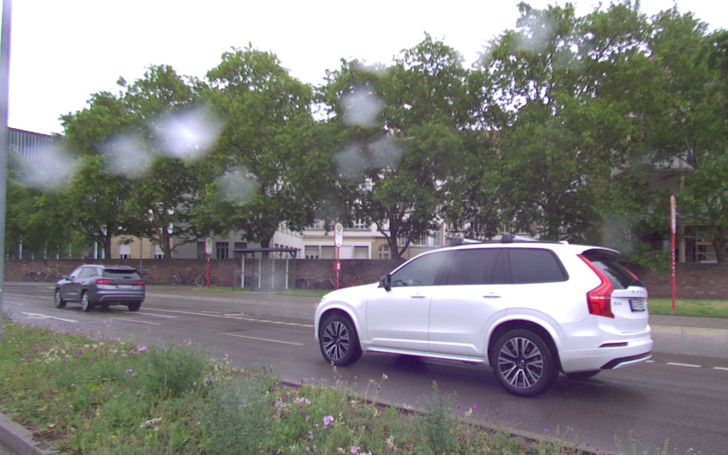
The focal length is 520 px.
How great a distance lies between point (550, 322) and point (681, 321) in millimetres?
1250

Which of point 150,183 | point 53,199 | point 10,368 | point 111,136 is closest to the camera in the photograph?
point 10,368

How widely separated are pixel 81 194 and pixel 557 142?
3227cm

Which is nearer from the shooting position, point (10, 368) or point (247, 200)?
point (10, 368)

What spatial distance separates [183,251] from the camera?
56.4m

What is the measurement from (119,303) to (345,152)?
62.9 feet

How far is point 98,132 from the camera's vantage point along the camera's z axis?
43.0m

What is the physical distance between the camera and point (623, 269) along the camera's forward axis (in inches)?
194

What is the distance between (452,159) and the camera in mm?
32001

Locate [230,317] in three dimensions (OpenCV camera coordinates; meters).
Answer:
(-4.63, 3.06, 18.41)

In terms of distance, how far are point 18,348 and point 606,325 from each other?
819cm

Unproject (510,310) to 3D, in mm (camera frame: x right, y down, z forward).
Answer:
(1651, 906, 5709)

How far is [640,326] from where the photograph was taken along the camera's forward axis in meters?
4.72

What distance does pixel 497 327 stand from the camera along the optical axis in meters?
5.81

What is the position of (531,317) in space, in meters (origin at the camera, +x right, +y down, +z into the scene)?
(1.85, 0.96, 5.54)

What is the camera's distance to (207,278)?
43350mm

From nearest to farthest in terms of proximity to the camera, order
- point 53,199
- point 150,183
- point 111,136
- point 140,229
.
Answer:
1. point 150,183
2. point 111,136
3. point 53,199
4. point 140,229

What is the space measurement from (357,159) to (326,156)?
10.5 ft

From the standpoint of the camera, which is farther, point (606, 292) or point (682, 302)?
point (606, 292)

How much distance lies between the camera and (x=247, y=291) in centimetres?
3428

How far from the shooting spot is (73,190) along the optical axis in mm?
38954

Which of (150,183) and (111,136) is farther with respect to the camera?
(111,136)

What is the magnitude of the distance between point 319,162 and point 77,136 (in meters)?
20.7
